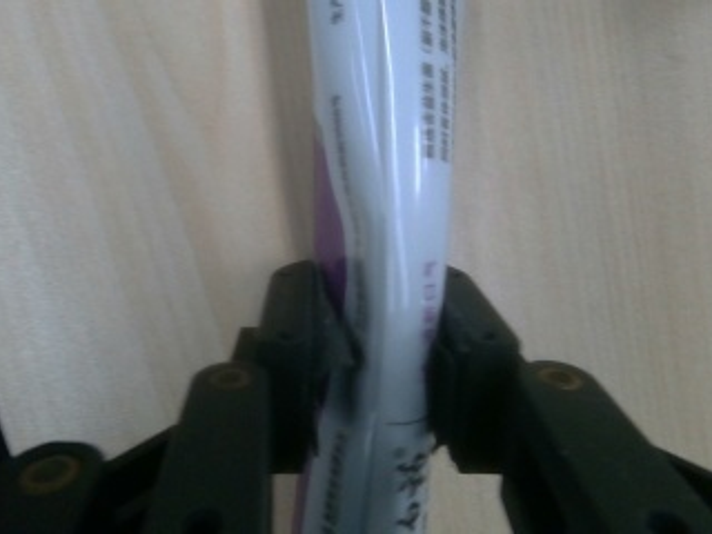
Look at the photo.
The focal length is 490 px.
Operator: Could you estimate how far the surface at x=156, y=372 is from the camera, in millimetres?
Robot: approximately 109 millimetres
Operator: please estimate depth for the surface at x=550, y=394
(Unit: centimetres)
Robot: approximately 6.5 centimetres
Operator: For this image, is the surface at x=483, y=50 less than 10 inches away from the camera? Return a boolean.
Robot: true
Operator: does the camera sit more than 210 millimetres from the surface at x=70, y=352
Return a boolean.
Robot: false
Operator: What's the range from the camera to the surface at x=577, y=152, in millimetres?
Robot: approximately 121 millimetres
